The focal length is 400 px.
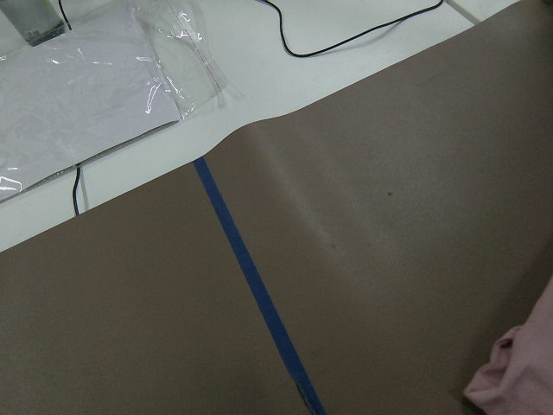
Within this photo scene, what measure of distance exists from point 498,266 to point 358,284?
9.2 centimetres

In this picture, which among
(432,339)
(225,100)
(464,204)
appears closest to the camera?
(432,339)

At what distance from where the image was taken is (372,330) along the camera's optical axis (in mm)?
260

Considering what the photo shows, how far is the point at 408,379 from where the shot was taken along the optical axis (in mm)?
243

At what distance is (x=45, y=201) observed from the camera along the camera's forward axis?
500 mm

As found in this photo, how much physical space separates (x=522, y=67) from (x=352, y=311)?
0.867 feet

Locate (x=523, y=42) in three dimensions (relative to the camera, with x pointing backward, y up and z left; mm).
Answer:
(-362, 151, -223)

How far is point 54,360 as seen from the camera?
11.28 inches

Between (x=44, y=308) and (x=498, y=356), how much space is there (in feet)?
1.047

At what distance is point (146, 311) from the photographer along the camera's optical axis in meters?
0.293

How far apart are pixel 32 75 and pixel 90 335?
503 millimetres

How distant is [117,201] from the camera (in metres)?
0.348

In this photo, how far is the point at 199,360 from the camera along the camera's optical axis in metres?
0.270

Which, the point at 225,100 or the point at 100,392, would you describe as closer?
the point at 100,392

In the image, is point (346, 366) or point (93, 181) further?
point (93, 181)

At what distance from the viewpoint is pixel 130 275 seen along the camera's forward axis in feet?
1.018

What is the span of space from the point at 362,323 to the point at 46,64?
62.7 centimetres

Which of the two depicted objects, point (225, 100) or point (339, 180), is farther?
point (225, 100)

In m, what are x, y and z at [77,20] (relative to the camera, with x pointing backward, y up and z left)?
(-0.670, 0.317, 0.334)

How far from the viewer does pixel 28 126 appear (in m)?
0.567

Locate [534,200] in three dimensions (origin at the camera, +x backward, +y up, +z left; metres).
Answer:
(-0.285, 0.007, -0.183)

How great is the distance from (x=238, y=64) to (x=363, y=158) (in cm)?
32.0

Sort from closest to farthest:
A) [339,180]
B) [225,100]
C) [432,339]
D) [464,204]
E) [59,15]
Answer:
1. [432,339]
2. [464,204]
3. [339,180]
4. [225,100]
5. [59,15]
